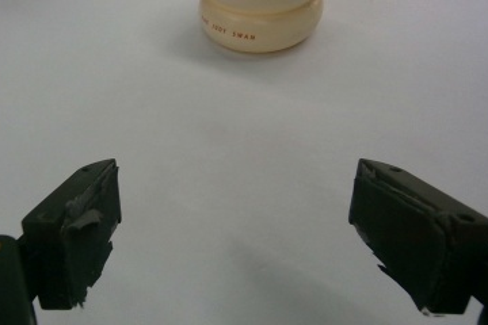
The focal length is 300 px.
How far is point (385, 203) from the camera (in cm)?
7.8
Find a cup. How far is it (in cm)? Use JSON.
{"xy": [259, 27], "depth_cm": 21.7}
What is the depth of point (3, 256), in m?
0.061
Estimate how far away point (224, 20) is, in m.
0.223
